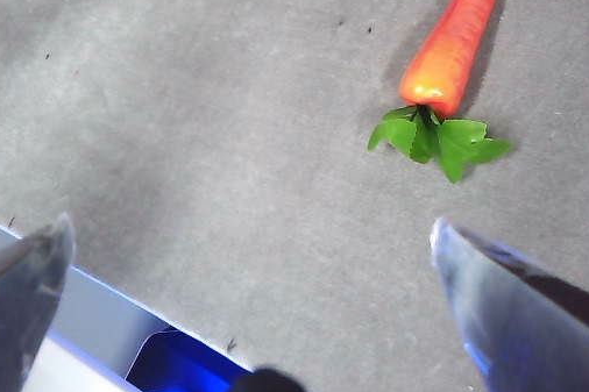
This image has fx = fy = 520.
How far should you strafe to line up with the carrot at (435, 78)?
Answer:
right 11.4cm
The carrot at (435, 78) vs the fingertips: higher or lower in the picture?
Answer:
higher
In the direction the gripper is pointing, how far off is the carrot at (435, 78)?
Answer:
20.8cm
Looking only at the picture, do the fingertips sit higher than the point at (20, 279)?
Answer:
yes
